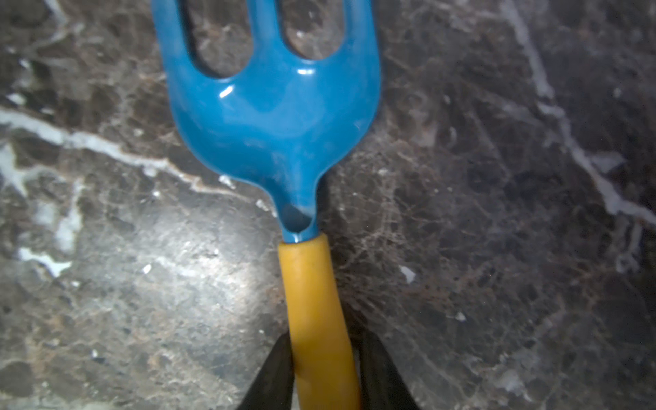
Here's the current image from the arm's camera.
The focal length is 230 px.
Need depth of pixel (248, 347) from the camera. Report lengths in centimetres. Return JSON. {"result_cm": 9.7}
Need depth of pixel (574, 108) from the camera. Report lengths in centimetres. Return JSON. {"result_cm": 9.0}
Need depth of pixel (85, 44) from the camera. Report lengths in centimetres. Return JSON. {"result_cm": 7.9}
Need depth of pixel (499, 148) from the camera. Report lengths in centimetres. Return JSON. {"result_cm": 9.0}
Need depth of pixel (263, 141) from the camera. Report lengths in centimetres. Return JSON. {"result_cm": 8.1}
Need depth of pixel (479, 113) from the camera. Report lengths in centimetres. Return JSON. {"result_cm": 8.8}
